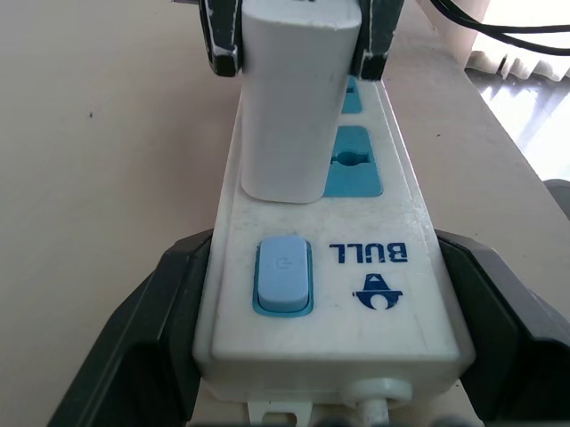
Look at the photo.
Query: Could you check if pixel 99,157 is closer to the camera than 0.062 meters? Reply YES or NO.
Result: NO
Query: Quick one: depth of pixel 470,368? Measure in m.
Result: ~0.072 meters
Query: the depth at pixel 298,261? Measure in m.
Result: ~0.081 meters
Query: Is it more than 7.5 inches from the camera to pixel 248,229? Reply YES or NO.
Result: NO
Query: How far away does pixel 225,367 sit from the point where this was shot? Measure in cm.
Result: ~7.2 centimeters
